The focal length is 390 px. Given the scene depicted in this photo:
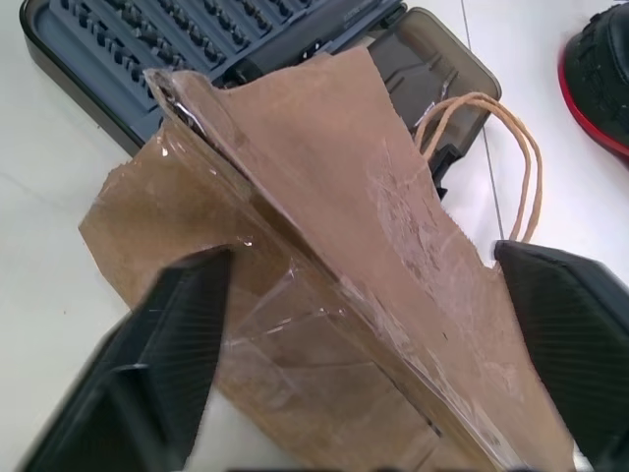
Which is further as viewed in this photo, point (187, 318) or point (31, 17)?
point (31, 17)

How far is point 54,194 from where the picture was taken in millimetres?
143

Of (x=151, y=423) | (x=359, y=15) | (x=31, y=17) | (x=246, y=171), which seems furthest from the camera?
(x=359, y=15)

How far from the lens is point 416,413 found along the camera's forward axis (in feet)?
0.399

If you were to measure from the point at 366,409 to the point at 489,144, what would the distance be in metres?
0.223

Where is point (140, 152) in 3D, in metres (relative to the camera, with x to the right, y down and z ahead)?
(-0.043, -0.021, 0.098)

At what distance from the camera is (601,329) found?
6.6 cm

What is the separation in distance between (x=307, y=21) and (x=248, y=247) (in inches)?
5.85

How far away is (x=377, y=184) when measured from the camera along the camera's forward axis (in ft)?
0.463

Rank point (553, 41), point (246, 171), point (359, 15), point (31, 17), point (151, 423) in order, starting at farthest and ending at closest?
point (553, 41) > point (359, 15) > point (31, 17) > point (246, 171) > point (151, 423)

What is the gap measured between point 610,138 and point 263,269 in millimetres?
379

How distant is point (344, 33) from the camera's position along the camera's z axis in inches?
8.29

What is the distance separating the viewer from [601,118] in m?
0.334

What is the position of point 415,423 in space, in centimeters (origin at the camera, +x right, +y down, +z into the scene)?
(3.4, 6.1, 12.4)

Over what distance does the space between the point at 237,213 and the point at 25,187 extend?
0.313 ft

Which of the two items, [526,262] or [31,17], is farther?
[31,17]

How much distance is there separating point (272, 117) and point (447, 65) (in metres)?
0.184

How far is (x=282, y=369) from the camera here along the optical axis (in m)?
0.120

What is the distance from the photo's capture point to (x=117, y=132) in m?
0.147

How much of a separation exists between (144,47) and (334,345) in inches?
5.27

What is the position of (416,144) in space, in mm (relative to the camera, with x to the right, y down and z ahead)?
(60, -51, 217)

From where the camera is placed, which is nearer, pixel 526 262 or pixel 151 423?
pixel 151 423

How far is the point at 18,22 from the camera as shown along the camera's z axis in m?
0.152
